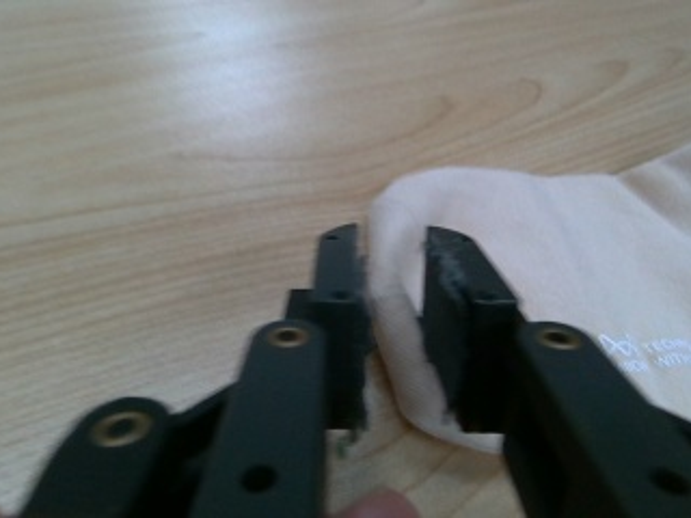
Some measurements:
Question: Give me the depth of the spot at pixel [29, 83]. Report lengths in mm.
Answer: 148

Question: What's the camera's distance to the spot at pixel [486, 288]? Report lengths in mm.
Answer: 78

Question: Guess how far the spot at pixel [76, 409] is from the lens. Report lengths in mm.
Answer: 100

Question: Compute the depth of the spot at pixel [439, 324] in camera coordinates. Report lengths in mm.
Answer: 86

